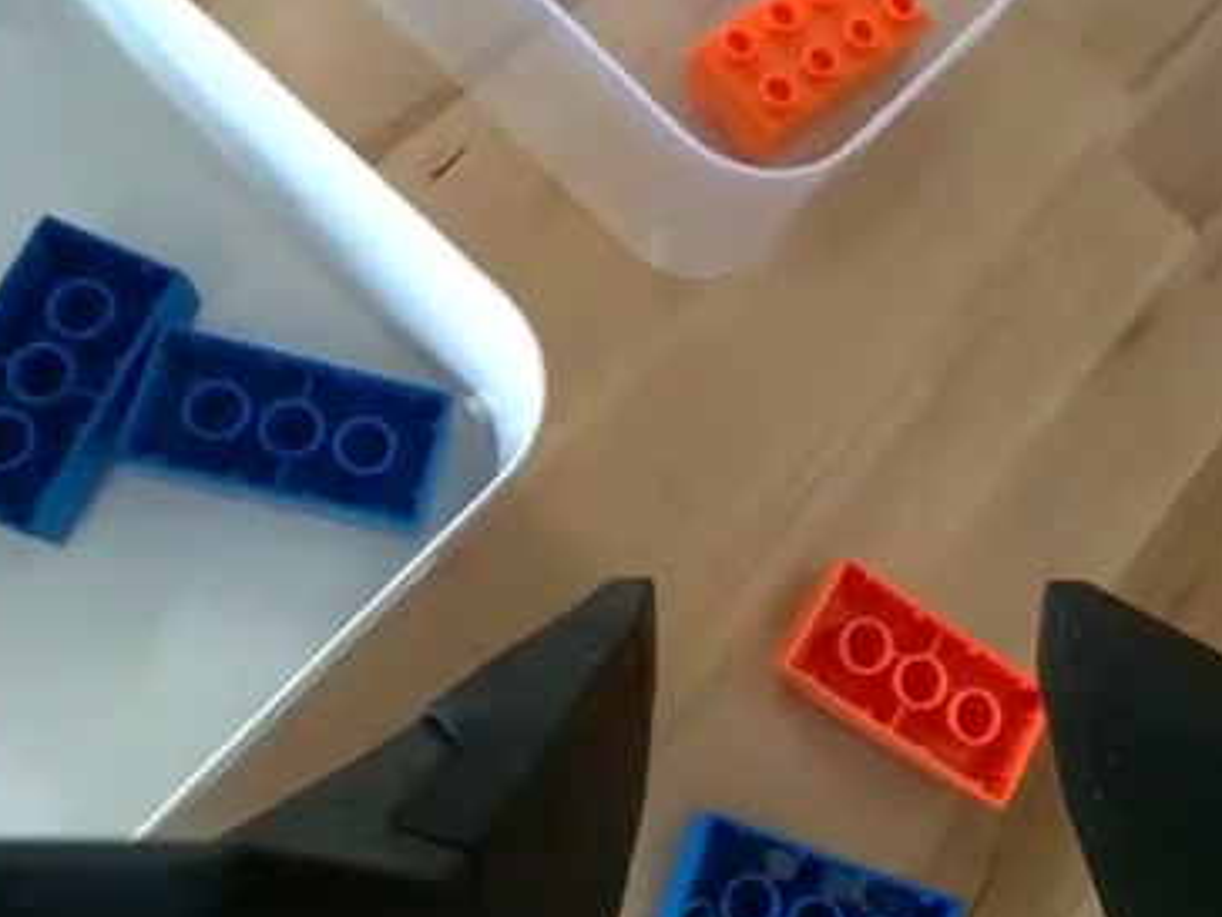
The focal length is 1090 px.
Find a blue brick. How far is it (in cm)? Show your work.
Location: (300, 431)
Edge pixels: (139, 392), (439, 465)
Apparent size = sqrt((439 - 139)^2 + (465 - 392)^2) = 309 px
Actual size: about 6.5 cm
Distance from the camera = focal length * actual size / apparent size = 1090 * 6.5 / 309 = 22.9 cm
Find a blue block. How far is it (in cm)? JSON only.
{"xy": [8, 438], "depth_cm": 22.7}
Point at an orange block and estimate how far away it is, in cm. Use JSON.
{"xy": [830, 31], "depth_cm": 29.9}
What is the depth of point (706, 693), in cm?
27.2
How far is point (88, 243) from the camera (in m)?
0.24
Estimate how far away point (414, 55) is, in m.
0.29
